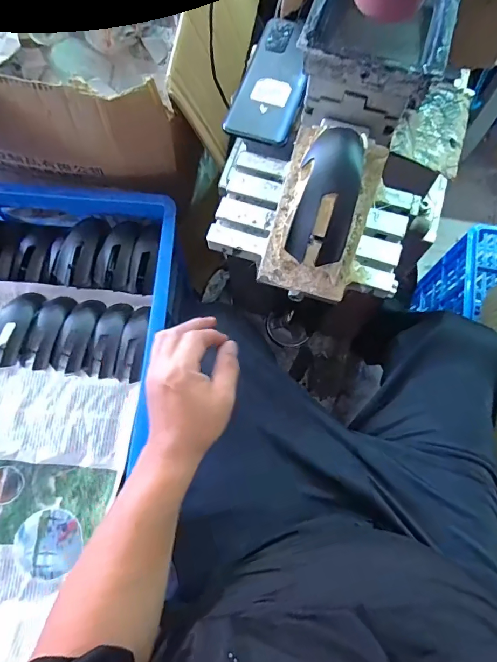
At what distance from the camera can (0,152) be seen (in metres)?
0.620

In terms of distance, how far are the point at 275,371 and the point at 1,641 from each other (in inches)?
18.61

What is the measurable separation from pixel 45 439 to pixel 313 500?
1.235ft

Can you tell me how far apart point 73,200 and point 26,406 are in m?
0.317

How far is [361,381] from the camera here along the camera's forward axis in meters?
1.071

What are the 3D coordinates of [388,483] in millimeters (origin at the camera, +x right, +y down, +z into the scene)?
(169, 184, 492)

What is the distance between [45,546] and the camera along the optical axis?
0.548 m

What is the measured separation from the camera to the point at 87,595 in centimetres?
35.3

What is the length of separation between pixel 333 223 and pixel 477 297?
58.9 centimetres

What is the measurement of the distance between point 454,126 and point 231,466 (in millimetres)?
475

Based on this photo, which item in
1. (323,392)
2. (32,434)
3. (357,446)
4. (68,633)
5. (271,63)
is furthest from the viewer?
(323,392)

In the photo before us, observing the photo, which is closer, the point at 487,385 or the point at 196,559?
the point at 196,559

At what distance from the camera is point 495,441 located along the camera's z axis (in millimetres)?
543

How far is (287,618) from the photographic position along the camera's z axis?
0.312 metres

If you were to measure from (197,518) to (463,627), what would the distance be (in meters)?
0.285

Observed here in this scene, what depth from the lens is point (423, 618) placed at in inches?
12.56

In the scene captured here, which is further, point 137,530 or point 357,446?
point 357,446

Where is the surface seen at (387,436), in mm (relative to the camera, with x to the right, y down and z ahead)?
(177, 135, 524)

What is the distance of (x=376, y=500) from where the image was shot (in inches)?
18.82

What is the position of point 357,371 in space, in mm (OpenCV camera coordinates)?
(283, 106, 1065)

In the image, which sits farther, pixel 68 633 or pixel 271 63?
pixel 271 63

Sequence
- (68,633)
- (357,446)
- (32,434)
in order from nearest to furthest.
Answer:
1. (68,633)
2. (357,446)
3. (32,434)

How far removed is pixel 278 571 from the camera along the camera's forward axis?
366mm
